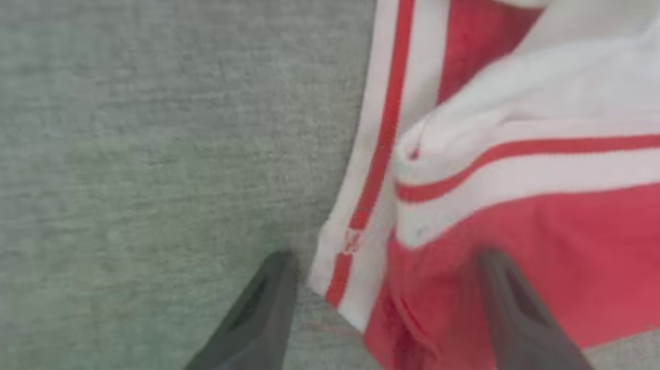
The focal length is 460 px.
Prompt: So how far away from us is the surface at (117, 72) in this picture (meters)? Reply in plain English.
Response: The range from the camera to the surface at (117, 72) is 0.097 m.

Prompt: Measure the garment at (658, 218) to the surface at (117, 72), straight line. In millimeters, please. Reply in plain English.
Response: Between the garment at (658, 218) and the surface at (117, 72), the distance is 132 mm.

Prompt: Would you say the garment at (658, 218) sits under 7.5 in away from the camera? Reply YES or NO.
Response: YES.

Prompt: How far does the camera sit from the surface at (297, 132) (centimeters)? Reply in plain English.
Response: The camera sees the surface at (297, 132) at a depth of 10.1 cm.

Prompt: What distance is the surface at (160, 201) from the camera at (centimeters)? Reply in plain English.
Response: In camera coordinates, the surface at (160, 201) has a depth of 9.9 cm.

